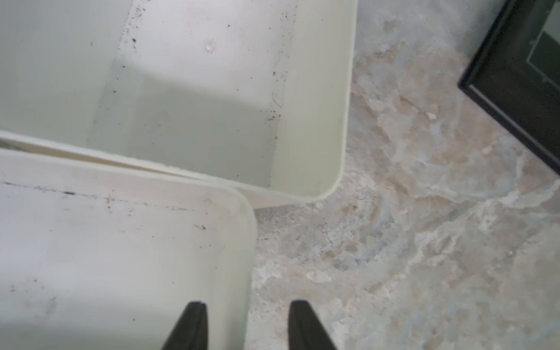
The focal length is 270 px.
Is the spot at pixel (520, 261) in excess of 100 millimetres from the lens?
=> yes
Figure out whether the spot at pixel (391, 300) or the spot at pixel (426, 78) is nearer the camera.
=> the spot at pixel (391, 300)
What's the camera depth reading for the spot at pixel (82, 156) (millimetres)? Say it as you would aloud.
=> seventy-six millimetres
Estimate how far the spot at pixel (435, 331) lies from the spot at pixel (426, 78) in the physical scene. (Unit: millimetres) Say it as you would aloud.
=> one hundred eighty-one millimetres
